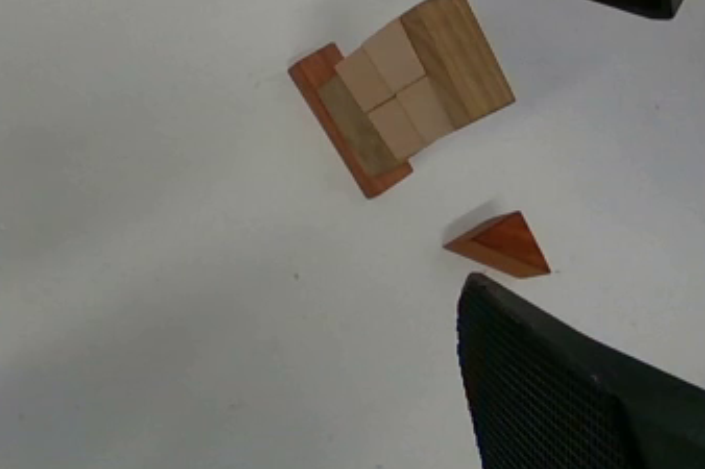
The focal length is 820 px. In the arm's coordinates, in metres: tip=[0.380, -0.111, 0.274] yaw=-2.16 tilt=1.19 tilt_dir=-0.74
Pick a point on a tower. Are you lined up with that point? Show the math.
Tower: pixel (409, 88)
Spot straight below the gripper: (36, 365)
Offset right in the image ~ 0.155 m
Offset up in the image ~ 0.133 m
Image right, in the arm's axes = (cos(yaw), sin(yaw)) = (cos(-2.16), sin(-2.16)) = (-0.556, -0.831)
Image up, in the arm's axes = (-sin(yaw), cos(yaw)) = (0.831, -0.556)
Move = offset right * image right + offset up * image up = 0.155 * (-0.556, -0.831) + 0.133 * (0.831, -0.556) = (0.024, -0.203) m
New position = tip + move = (0.380, -0.111) + (0.024, -0.203) = (0.404, -0.314) m
Length of the move = sqrt(0.024**2 + (-0.203)**2) = 0.204 m
Lined up (within 0.02 m)? 0.204 >= 0.02, so no
